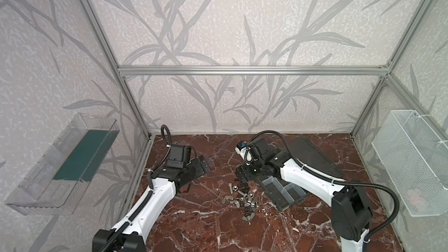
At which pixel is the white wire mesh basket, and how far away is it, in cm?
(436, 187), 61.5 cm
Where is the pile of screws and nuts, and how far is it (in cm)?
(242, 198), 96.9 cm
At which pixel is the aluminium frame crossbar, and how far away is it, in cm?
(135, 69), 96.2 cm
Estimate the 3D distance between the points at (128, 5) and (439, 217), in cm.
132.3
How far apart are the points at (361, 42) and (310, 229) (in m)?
0.803
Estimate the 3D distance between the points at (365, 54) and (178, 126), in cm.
99.1
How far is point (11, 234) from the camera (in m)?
0.545
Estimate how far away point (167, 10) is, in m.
0.806
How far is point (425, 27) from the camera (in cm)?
79.6
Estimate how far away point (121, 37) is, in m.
0.869
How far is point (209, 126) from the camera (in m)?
1.253
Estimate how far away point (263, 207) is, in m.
0.952
